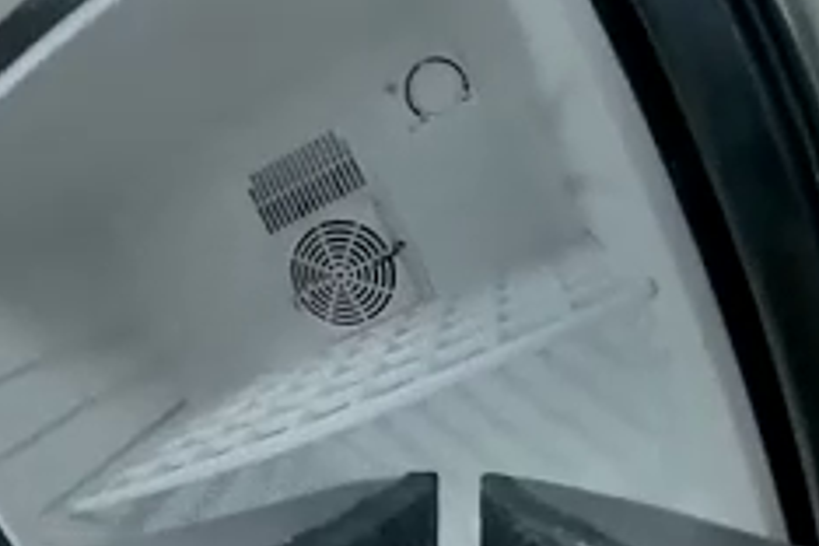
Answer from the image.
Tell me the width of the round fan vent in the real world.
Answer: 8.1 cm
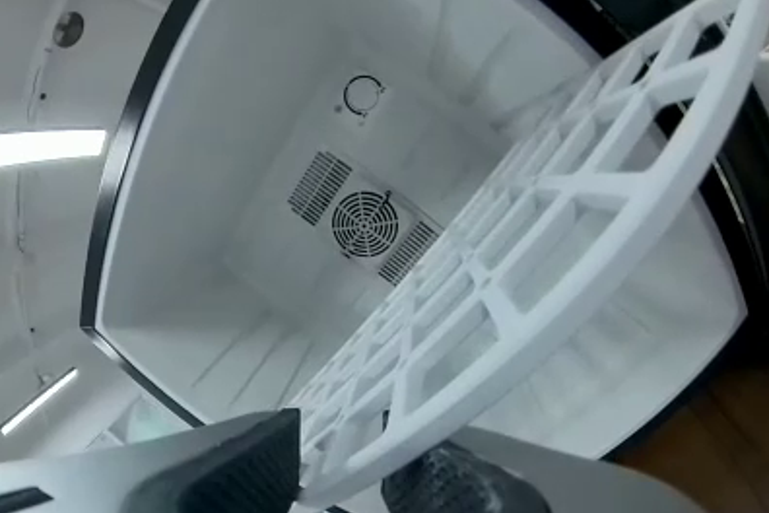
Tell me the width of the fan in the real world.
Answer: 8.0 cm
